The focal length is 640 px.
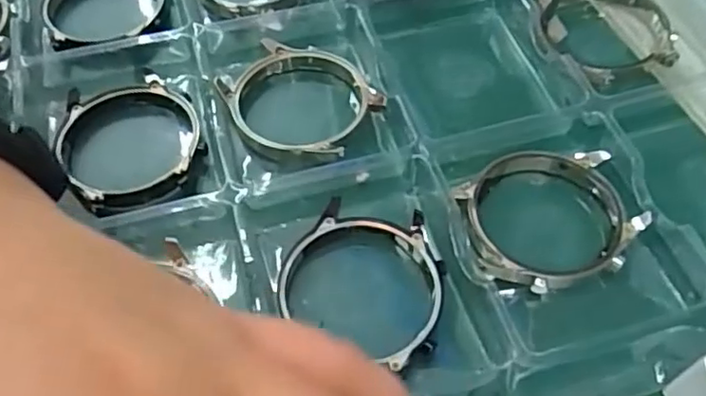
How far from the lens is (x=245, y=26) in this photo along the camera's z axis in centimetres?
24.6

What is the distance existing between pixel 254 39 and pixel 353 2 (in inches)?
1.65

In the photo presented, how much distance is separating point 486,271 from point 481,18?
116 mm

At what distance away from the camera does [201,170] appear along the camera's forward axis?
0.215 metres

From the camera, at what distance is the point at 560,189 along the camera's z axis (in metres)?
0.208

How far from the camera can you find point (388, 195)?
20.5 cm

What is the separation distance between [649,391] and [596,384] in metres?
0.014

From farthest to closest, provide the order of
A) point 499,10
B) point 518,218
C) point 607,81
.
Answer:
1. point 499,10
2. point 607,81
3. point 518,218

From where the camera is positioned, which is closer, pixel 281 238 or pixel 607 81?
pixel 281 238

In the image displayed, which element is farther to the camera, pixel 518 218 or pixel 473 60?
pixel 473 60

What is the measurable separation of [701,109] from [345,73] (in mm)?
125

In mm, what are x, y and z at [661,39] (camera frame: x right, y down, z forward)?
(112, -58, 235)

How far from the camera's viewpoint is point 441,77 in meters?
0.232

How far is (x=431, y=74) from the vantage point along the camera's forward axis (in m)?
0.232

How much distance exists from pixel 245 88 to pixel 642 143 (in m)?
0.138

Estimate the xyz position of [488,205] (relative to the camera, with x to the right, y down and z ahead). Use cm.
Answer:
(4.3, 0.2, 20.7)

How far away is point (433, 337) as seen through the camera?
0.566ft

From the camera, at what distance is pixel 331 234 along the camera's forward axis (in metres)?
0.191

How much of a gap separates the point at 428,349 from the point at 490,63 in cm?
11.4

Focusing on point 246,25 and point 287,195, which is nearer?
point 287,195

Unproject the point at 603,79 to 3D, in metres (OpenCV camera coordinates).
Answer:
(0.089, -0.042, 0.229)

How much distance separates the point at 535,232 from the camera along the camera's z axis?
199mm

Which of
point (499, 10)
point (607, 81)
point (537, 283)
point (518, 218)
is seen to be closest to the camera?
point (537, 283)
